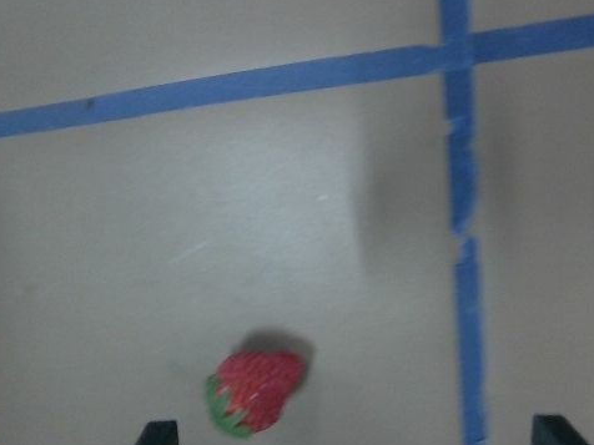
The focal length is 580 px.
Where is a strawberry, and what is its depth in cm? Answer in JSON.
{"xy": [248, 390], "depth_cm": 22.4}
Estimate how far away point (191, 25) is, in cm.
20.5
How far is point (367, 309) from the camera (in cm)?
22.2
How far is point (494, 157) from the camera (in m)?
0.196
